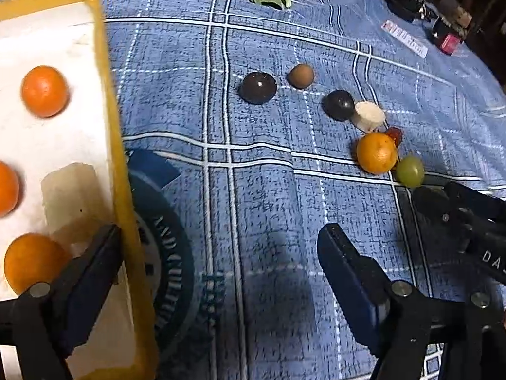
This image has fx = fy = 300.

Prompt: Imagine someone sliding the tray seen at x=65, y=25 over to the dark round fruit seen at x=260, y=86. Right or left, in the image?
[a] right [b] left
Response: a

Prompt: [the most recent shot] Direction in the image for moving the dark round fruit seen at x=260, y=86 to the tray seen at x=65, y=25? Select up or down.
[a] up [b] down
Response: a

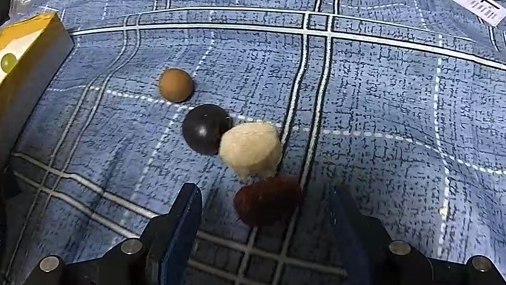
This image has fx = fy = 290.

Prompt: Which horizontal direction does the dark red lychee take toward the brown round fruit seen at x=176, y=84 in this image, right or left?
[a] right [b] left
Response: b

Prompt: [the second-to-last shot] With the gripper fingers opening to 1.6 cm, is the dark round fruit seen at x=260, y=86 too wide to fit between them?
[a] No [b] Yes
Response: b

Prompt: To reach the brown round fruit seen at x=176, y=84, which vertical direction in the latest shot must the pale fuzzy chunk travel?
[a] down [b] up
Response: b

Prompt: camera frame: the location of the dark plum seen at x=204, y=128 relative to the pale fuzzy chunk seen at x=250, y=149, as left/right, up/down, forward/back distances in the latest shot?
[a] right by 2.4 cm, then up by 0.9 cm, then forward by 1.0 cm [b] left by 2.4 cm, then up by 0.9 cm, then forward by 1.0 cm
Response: b

